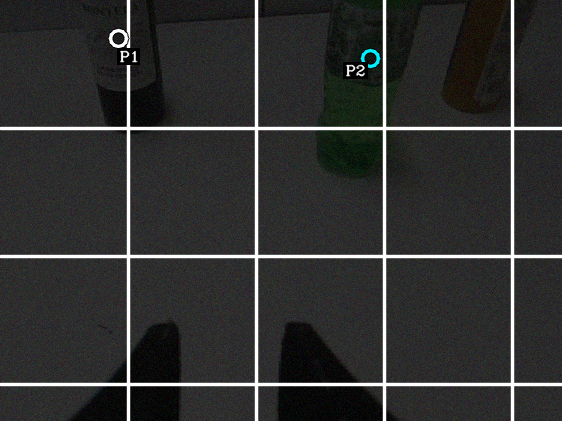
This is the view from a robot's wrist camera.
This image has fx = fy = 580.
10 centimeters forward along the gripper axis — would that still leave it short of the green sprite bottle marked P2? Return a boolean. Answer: True
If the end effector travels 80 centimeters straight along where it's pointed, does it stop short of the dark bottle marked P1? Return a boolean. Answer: False
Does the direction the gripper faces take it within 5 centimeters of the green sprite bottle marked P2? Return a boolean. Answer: False
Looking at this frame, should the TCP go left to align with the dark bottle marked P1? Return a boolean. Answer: True
